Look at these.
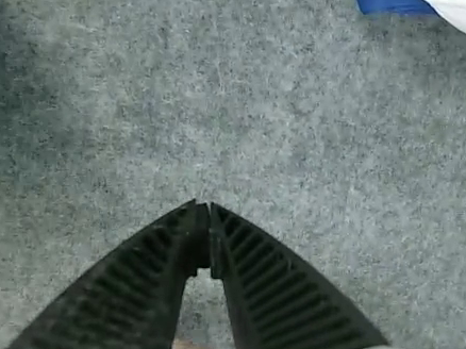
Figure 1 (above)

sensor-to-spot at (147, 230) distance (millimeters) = 119
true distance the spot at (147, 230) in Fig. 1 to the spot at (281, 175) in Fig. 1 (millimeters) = 116
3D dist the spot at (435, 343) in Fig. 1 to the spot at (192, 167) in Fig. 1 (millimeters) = 148
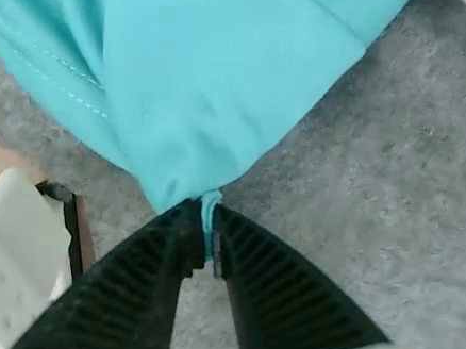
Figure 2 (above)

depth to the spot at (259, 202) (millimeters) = 235
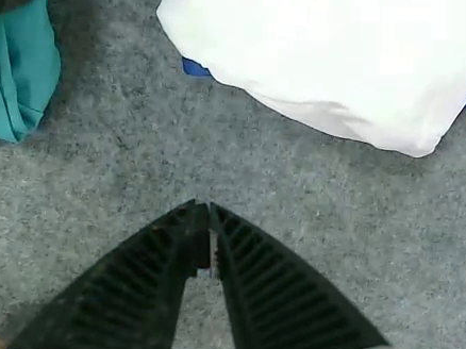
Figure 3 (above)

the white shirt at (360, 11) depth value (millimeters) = 215
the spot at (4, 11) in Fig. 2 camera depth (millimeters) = 157
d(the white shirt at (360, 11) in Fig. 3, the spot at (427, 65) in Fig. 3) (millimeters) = 43
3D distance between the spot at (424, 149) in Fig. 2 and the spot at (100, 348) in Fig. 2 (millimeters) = 189
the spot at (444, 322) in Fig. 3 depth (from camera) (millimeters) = 317
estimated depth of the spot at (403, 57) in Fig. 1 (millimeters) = 221
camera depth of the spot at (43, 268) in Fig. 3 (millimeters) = 255
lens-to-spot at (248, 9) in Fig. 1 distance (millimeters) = 214
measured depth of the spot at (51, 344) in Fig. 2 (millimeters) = 87
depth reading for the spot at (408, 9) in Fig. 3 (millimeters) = 222
